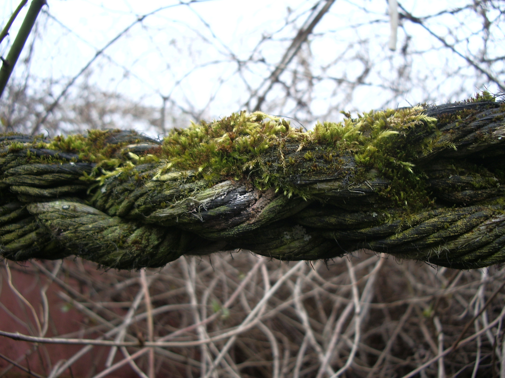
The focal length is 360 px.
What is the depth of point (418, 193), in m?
0.152
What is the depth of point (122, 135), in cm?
19.6
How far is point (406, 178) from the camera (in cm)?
15.2
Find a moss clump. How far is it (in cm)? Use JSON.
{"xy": [304, 151], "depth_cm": 15.0}
